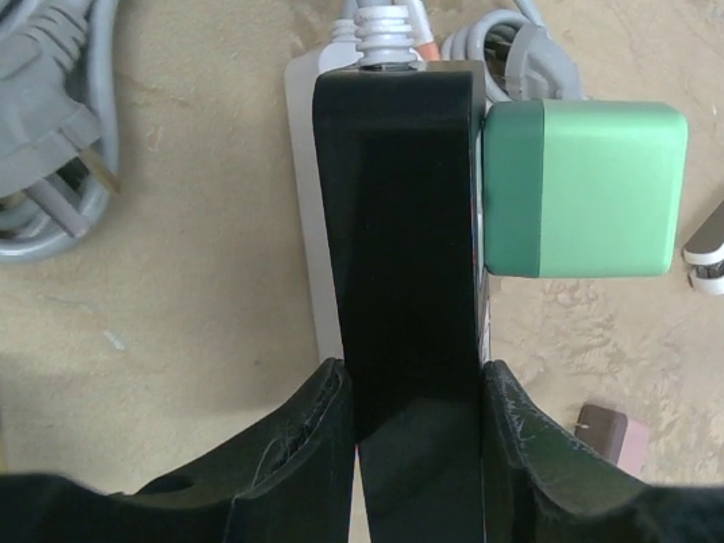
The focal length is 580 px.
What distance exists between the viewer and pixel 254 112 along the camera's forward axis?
0.784 feet

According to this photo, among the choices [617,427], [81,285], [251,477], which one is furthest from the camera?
[617,427]

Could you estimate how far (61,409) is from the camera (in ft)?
0.701

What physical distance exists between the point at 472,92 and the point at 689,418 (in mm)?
410

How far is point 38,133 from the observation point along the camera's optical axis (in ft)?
0.540

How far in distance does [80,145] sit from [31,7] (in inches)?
1.74

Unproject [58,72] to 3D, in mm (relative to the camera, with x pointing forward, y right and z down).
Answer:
(173, -82, -54)

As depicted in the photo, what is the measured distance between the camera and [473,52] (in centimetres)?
26.6

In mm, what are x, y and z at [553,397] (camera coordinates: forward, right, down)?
(337, 116, 76)

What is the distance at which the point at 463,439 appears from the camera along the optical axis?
0.136 meters

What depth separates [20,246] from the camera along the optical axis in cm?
18.1

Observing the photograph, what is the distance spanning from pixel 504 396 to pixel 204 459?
5.4cm

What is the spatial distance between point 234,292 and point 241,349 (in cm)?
2.3

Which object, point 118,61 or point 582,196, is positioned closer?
point 582,196

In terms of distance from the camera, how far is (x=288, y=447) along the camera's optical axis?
0.299ft

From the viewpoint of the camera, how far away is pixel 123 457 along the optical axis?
8.81 inches

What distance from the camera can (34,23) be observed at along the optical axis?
0.171 meters

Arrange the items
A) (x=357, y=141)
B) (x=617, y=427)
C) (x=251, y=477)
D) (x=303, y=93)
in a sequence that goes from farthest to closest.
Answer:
(x=617, y=427) → (x=303, y=93) → (x=357, y=141) → (x=251, y=477)

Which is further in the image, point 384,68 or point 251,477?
point 384,68

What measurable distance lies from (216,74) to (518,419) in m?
0.186

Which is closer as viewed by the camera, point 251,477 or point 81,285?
point 251,477

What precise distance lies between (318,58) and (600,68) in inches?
8.19

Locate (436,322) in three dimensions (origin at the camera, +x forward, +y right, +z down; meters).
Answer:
(0.128, 0.017, 0.011)
